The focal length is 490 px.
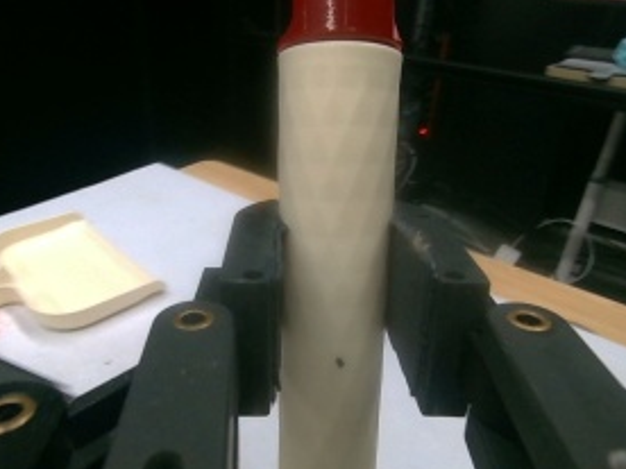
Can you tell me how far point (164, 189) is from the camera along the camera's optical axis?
613 mm

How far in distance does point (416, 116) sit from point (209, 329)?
196.5 centimetres

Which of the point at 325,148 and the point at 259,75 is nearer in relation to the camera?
the point at 325,148

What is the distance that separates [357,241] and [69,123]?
1188 millimetres

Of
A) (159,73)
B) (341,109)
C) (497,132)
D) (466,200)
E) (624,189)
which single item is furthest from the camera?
(466,200)

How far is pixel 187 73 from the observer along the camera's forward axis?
133.9 cm

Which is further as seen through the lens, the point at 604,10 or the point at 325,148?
the point at 604,10

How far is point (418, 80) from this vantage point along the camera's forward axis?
1859mm

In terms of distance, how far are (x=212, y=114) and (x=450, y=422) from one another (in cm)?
129.1

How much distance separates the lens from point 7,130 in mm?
996

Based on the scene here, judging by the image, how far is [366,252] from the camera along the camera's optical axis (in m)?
0.093

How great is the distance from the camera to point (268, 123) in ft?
5.177

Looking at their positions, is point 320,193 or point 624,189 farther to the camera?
point 624,189

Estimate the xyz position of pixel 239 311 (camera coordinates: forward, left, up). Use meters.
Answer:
(0.076, 0.011, -0.012)

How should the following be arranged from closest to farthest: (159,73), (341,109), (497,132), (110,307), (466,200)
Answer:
(341,109) → (110,307) → (159,73) → (497,132) → (466,200)

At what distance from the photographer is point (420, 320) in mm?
81

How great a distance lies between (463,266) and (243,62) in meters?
1.531

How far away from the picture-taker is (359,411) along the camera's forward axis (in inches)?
3.91

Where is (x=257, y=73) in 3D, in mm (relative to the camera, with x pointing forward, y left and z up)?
(1510, 172, 498)

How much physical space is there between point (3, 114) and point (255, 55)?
744mm

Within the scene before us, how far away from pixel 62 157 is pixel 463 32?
4.262ft

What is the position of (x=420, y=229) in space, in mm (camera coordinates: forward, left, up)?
(92, -20, 1)

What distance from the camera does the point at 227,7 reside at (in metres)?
1.387
